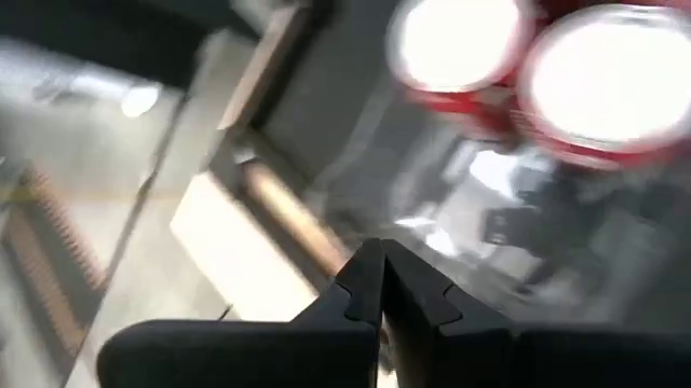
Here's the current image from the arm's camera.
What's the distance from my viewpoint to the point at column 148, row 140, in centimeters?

~188.9 cm

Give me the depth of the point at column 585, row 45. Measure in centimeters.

~13.4 cm

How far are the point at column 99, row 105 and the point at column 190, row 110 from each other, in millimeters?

~877 mm

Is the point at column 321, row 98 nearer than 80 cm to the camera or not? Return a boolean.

true

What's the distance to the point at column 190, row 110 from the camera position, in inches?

~67.4 in

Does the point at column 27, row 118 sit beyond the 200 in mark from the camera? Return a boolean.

false

